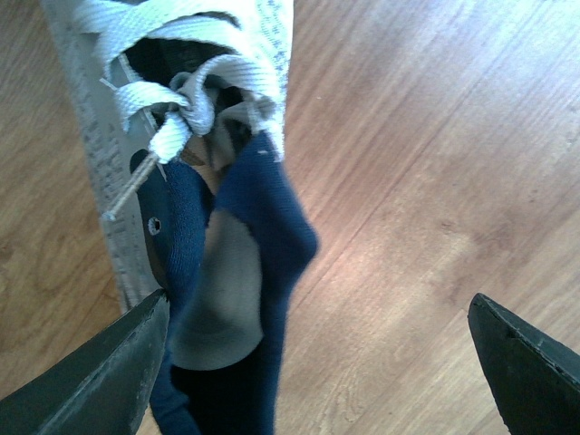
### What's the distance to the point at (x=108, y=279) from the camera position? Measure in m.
Approx. 0.203 metres

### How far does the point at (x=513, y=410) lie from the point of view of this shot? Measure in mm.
Approx. 83 millimetres

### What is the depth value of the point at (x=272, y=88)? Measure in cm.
Approx. 9.0 centimetres

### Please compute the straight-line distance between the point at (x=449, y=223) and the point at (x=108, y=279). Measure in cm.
Approx. 21.0 centimetres

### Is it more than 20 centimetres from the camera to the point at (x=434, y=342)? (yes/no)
Yes

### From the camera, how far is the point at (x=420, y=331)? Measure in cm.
Approx. 26.1 centimetres

